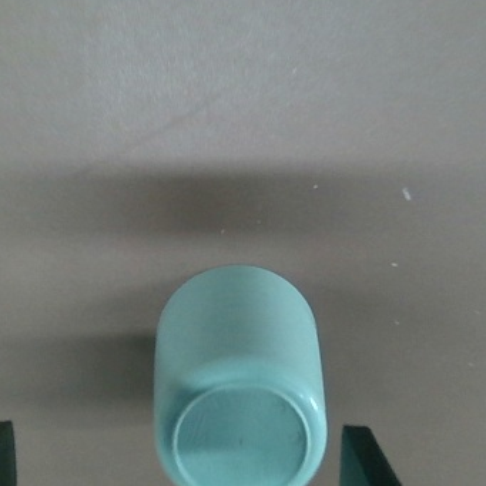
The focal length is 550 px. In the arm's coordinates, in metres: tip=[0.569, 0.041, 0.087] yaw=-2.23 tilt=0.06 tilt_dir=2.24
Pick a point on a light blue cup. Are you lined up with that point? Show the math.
Light blue cup: pixel (240, 424)
Spot straight below the gripper: (186, 419)
Gap right in the image ~ 0.017 m
Gap up in the image ~ -0.002 m
Image right, in the arm's axes = (cos(yaw), sin(yaw)) = (cos(-2.23), sin(-2.23)) = (-0.612, -0.790)
Image up, in the arm's axes = (-sin(yaw), cos(yaw)) = (0.790, -0.612)
Move = gap right * image right + gap up * image up = 0.017 * (-0.612, -0.790) + (-0.002) * (0.790, -0.612) = (-0.012, -0.012) m
New position = tip + move = (0.569, 0.041) + (-0.012, -0.012) = (0.557, 0.029) m
Length of the move = sqrt((-0.012)**2 + (-0.012)**2) = 0.017 m
Lined up (within 0.02 m)? 0.017 < 0.02, so yes
